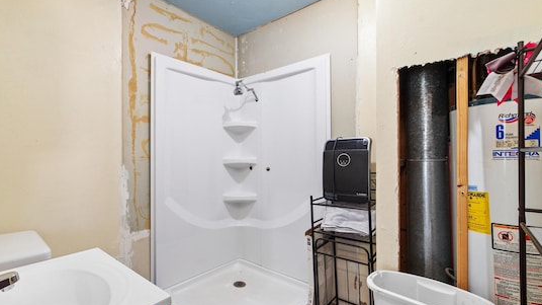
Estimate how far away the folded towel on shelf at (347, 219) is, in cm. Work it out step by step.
Edge pixels: (321, 220), (375, 223)
Actual size ≈ 33.0 cm
Size in pixels = √((375 - 321)² + (223 - 220)²) = 54 px
Focal length ≈ 260 px
Depth = focal length · actual size / size in pixels = 260 · 33.0 / 54 = 158.9 cm
